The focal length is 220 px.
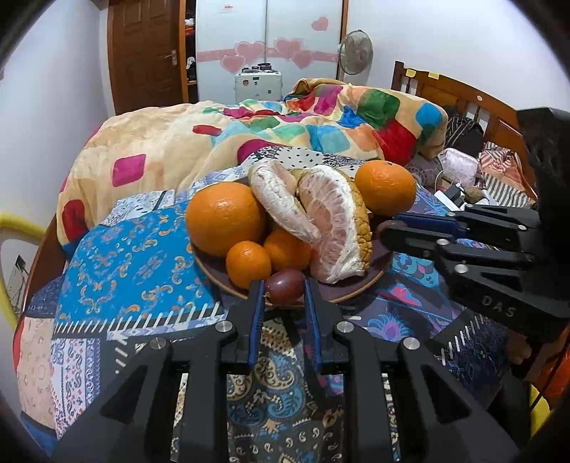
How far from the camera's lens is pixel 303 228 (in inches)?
5.50

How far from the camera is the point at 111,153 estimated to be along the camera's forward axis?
407mm

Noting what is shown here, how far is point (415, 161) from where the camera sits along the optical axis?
0.62m

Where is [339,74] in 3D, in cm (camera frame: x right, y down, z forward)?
(49.0, -142.7, 160.1)

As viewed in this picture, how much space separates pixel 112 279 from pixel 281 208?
18.1 cm

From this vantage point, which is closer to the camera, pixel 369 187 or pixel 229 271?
pixel 229 271

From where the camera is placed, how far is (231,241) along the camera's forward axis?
0.15 metres

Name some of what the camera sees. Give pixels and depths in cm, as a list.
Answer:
- patterned bedspread (135, 249): 19.2 cm
- dark red fruit (285, 285): 12.2 cm
- plate (371, 281): 14.5 cm

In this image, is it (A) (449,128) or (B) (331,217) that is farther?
(A) (449,128)

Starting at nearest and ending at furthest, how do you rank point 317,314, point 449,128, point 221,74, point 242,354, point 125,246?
point 242,354
point 317,314
point 125,246
point 449,128
point 221,74

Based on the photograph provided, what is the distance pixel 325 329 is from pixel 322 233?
96mm

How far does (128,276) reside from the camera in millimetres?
167

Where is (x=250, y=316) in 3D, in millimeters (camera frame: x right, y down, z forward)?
(-15, 36, 86)

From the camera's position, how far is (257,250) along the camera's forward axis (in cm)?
14.2

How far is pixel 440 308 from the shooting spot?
145 millimetres

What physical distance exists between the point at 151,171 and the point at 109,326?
362mm

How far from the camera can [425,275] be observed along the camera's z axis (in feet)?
0.57

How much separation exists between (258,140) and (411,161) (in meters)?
0.51
